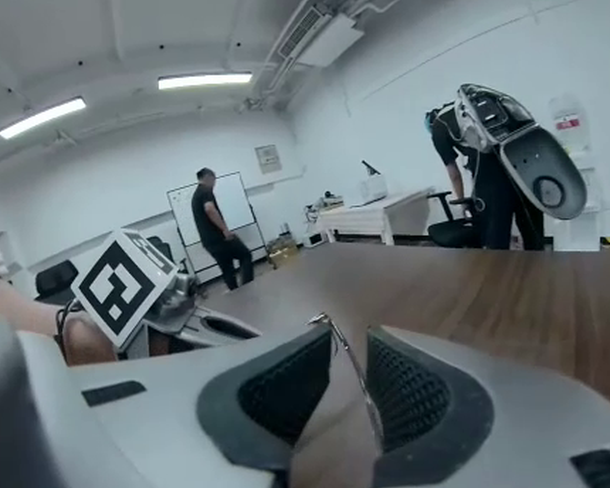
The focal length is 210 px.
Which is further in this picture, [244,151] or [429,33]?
[244,151]

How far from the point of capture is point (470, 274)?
1.257 ft

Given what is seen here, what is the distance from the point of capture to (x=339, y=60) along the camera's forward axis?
8.368ft

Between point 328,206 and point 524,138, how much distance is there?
3.071 m

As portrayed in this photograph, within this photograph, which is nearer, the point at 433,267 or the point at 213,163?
the point at 433,267

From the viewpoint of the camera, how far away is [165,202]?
3.471m

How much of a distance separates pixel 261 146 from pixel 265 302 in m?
4.112

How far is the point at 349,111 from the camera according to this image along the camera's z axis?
2801 millimetres

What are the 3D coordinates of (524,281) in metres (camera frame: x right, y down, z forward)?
(0.401, 0.083, 0.276)

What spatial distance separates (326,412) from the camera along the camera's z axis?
249 millimetres

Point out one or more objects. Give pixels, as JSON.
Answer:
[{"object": "glasses", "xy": [359, 369]}]

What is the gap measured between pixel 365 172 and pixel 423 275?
9.290 feet

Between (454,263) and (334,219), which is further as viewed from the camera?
(334,219)

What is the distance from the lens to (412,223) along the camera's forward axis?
2.561m

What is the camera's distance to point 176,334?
16.0 cm

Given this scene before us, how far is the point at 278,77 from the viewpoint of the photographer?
2942mm

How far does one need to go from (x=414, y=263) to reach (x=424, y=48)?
8.277ft

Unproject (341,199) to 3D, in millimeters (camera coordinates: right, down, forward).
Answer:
(587, -741, 3466)
